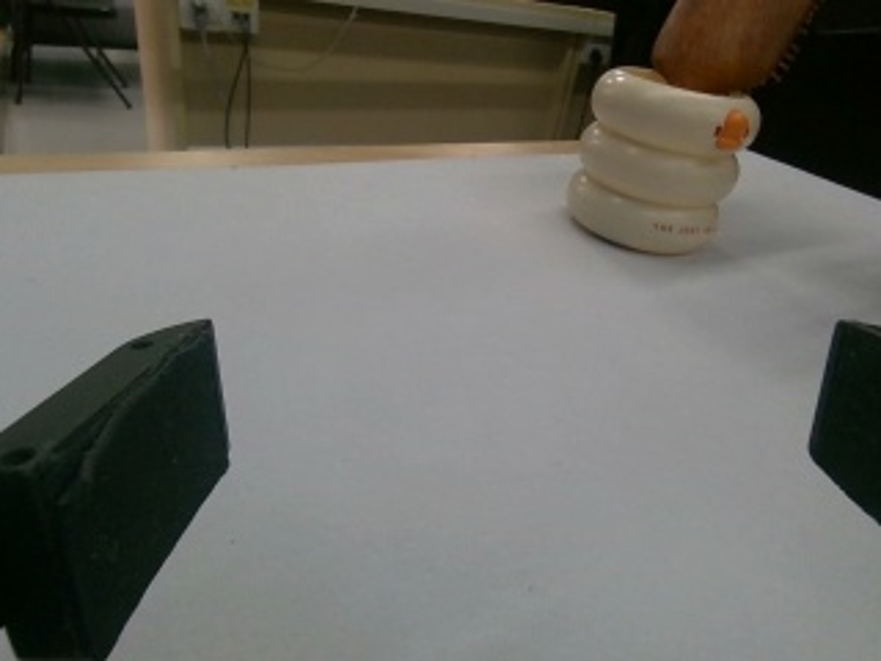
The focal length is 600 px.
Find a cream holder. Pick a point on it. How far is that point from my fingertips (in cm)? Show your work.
Where the fingertips would meet: at (507, 341), depth ≈ 11.2 cm
Cream holder: at (651, 185), depth ≈ 36.2 cm
Forward = object depth - fingertip depth = 36.2 - 11.2 = 25.0 cm
Right of the fingertips ≈ 10.9 cm
Down from the fingertips ≈ -9.0 cm
Total distance = sqrt(forward^2 + right^2 + down^2) = sqrt(25.0^2 + 10.9^2 + (-9.0)^2) = 28.7 cm
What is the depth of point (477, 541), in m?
0.178
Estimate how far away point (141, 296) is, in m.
0.259
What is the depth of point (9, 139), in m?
2.262
